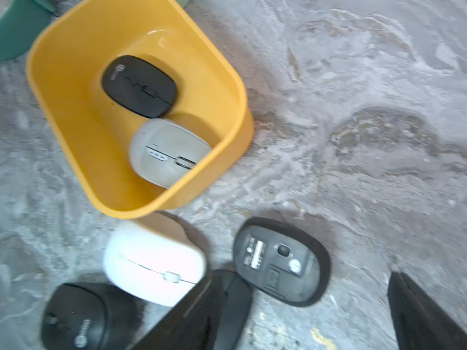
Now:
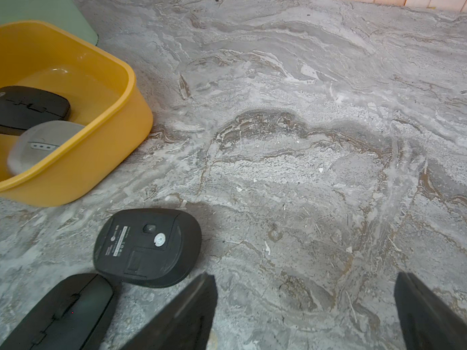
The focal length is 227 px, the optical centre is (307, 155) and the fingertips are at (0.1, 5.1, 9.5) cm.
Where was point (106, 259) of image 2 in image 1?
[245, 268]
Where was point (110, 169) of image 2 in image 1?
[232, 163]
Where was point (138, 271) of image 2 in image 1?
[276, 290]
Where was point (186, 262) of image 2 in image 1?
[319, 290]
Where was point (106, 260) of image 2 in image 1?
[245, 268]
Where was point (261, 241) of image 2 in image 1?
[380, 271]
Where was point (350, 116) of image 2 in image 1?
out of view
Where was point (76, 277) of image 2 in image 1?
[220, 273]
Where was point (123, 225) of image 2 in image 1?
[257, 239]
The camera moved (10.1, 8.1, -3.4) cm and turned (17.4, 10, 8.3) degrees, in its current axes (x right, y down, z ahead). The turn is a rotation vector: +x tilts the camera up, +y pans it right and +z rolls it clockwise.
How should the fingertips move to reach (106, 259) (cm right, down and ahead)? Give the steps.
Match in image 1: (245, 268)
Lens distortion: small
Corrected for the turn = (245, 268) rotated by (-17.4, -10, -8.3) degrees = (206, 402)
Shift in y = 402 - 259 = 143 px
Pixels from centre = 402 - 155 = 247 px
Depth = (focal length · move down - pixels from centre · move ahead) / shift = (227 · 8.1 - 247 · (-3.4)) / 143 = (1838.7 - (-839.8)) / 143 = 2678.5 / 143 = 18.7 cm
Right of the camera ≈ -16.6 cm
Down from the camera ≈ 8.0 cm
From the fingertips = (right, down, depth) - fingertips = (-16.6, 8.0, 18.7) - (0.1, 5.1, 9.5) = (-16.7, 2.9, 9.2) cm
Between the fingers? no
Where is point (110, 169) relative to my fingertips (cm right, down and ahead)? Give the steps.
Match in image 1: (232, 163)
Lens distortion: small
Corrected for the turn = (232, 163) rotated by (-17.4, -10, -8.3) degrees = (185, 255)
Shift in y = 255 - 169 = 86 px
Pixels from centre = 255 - 155 = 100 px
Depth = (focal length · move down - pixels from centre · move ahead) / shift = (227 · 8.1 - 100 · (-3.4)) / 86 = (1838.7 - (-340)) / 86 = 2178.7 / 86 = 25.3 cm
Right of the camera ≈ -21.9 cm
Down from the camera ≈ 1.4 cm
From the fingertips = (right, down, depth) - fingertips = (-21.9, 1.4, 25.3) - (0.1, 5.1, 9.5) = (-22.0, -3.7, 15.8) cm
Between the fingers? no
